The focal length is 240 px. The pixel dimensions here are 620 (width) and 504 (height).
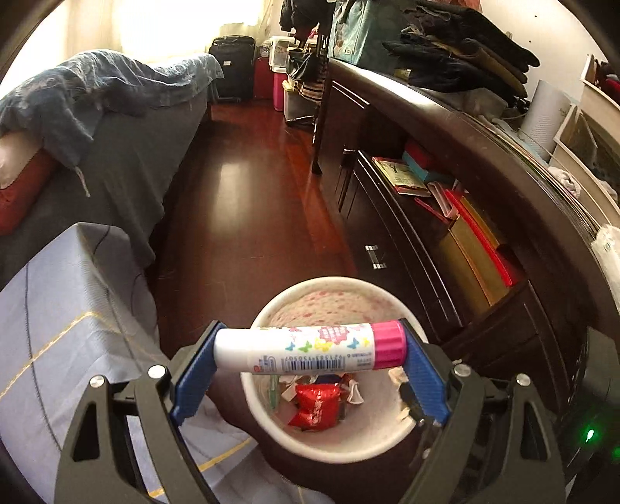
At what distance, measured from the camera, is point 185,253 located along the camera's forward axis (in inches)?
30.98

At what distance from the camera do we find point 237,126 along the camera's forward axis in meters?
1.544

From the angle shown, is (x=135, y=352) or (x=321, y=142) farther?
(x=321, y=142)

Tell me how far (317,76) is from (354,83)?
28.33 inches

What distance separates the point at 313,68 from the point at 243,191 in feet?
2.831

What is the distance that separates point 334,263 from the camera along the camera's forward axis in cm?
86.8

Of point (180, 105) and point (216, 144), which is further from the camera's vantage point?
point (216, 144)

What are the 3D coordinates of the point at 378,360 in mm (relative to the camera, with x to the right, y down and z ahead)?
(29, 44, 93)

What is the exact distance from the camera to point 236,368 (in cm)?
9.3

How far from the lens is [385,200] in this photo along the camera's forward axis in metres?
0.579

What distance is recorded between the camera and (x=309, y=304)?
322mm

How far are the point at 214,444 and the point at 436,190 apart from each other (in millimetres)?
728

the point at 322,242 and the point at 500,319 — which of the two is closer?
the point at 500,319

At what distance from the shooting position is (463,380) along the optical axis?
61 millimetres

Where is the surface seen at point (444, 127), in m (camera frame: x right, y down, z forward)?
(0.238, -0.232, 0.329)

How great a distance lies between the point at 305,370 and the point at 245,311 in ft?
2.125

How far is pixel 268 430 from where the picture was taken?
0.581 feet
